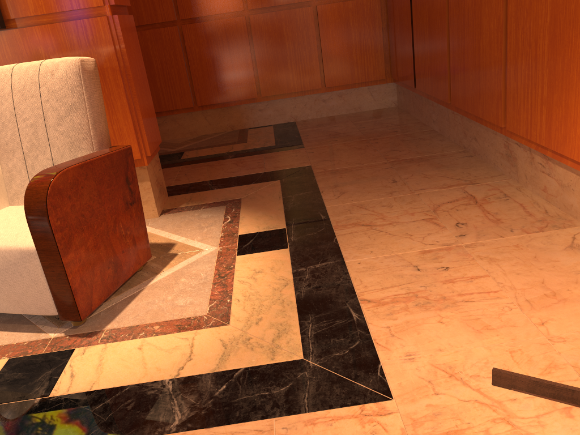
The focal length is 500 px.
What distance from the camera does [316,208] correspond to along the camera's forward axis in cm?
274

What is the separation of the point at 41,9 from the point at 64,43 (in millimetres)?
184

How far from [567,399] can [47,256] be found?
5.52 feet

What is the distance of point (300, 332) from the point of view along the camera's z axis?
1.70 meters

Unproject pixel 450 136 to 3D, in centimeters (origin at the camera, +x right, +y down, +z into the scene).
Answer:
(116, -44, 363)

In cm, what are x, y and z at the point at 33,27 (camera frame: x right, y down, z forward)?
(-129, -86, 253)

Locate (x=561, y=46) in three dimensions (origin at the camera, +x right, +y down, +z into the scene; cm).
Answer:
(110, -61, 204)

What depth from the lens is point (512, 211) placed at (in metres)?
2.36

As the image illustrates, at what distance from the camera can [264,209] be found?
9.26 ft

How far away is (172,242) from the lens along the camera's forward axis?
257 cm

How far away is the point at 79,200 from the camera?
1879 millimetres

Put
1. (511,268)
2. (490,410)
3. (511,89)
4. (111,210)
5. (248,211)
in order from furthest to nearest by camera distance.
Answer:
(248,211) > (511,89) > (111,210) > (511,268) > (490,410)

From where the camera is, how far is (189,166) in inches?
154

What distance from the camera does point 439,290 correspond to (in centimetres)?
182

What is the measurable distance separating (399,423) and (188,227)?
172 cm

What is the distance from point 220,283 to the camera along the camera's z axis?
209cm

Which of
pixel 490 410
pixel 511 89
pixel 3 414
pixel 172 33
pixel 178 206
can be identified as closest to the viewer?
pixel 490 410

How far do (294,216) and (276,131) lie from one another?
214 centimetres

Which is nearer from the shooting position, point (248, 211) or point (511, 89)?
point (511, 89)

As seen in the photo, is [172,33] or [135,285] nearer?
[135,285]

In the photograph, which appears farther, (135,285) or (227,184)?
(227,184)

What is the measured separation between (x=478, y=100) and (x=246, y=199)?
1483 millimetres

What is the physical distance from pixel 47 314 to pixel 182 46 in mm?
3345
